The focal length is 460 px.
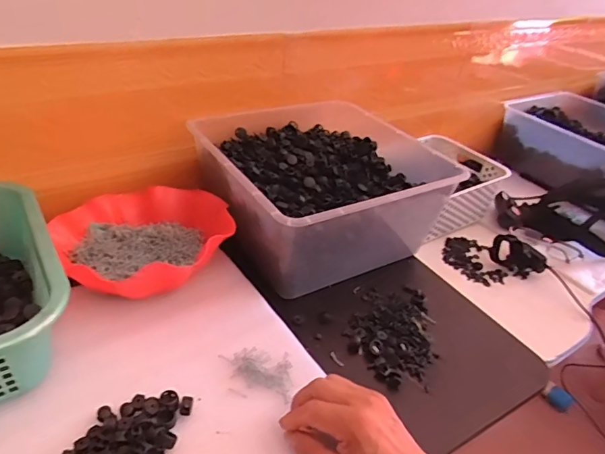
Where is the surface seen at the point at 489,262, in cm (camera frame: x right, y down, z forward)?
(35.3, 6.7, 88.3)

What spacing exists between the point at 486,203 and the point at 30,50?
33.73 inches

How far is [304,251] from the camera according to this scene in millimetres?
535

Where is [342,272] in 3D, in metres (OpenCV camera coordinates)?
(0.054, 0.061, 0.625)

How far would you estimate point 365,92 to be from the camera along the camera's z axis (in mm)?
1155

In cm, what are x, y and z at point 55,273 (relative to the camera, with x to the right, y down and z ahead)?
(-23.5, 4.4, 43.2)

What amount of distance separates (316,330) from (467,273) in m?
0.425

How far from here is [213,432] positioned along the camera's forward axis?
427 millimetres

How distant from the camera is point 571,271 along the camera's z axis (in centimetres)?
90.3

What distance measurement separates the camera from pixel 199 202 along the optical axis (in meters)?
0.655

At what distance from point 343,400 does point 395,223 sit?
0.284 metres

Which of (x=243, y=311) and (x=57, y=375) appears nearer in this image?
(x=57, y=375)

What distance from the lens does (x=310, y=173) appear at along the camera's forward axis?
2.281ft

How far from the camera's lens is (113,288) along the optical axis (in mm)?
518

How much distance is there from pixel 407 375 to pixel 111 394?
311 mm

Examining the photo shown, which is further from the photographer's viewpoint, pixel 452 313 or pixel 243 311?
pixel 452 313

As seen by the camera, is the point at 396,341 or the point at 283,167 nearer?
the point at 396,341

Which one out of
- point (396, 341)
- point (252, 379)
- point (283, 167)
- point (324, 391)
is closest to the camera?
point (324, 391)

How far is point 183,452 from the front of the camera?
0.410 m

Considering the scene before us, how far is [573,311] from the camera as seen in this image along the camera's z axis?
806 millimetres

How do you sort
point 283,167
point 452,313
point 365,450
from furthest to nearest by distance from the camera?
point 283,167, point 452,313, point 365,450

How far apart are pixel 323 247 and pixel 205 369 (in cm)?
19.2

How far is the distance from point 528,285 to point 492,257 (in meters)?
0.077
